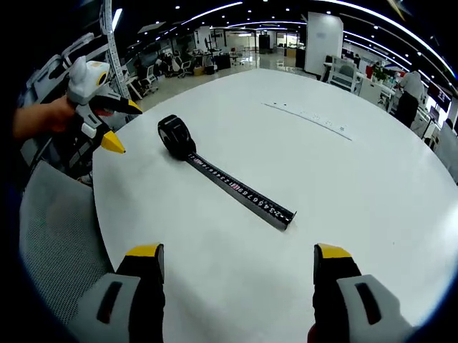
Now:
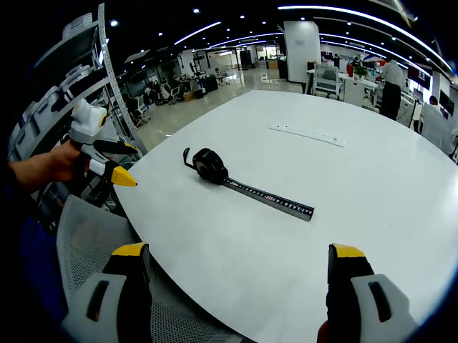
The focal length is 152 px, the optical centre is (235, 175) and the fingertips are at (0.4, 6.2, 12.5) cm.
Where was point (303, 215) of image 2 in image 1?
[276, 221]
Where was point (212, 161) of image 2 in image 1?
[174, 130]
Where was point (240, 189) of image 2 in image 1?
[203, 169]
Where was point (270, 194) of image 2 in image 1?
[238, 182]
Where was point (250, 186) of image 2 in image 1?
[215, 167]
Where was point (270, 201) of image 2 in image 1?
[236, 191]
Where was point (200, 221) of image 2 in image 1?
[152, 203]
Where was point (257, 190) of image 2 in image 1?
[223, 173]
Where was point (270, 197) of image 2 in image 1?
[237, 186]
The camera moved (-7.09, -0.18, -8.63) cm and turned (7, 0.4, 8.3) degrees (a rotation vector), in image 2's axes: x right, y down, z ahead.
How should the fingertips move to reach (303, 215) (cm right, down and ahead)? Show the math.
In image 1: (276, 221)
Lens distortion: too large to triangulate
Estimated depth: about 27.5 cm
Right of the camera: about 13.6 cm
Down from the camera: about 8.0 cm
From the fingertips = (right, down, depth) - fingertips = (13.6, 8.0, 27.5) - (0.4, 6.2, 12.5) = (13.2, 1.8, 15.0) cm
Would closing now pinch that exact spot? no
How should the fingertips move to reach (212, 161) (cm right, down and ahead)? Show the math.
In image 1: (174, 130)
Lens distortion: too large to triangulate
Estimated depth: about 36.6 cm
Right of the camera: about -5.4 cm
Down from the camera: about -3.3 cm
From the fingertips = (right, down, depth) - fingertips = (-5.4, -3.3, 36.6) - (0.4, 6.2, 12.5) = (-5.8, -9.5, 24.1) cm
Would closing now pinch that exact spot? no
